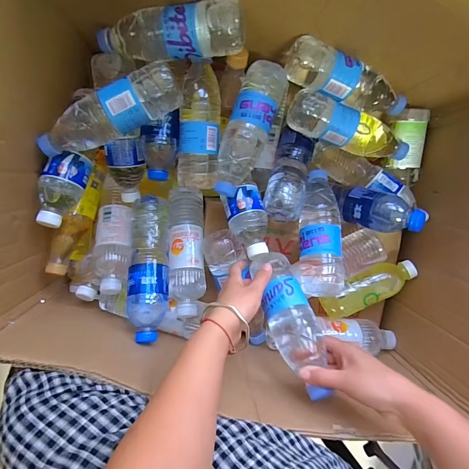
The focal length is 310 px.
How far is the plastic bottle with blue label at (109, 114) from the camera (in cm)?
44.4
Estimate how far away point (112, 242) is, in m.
0.51
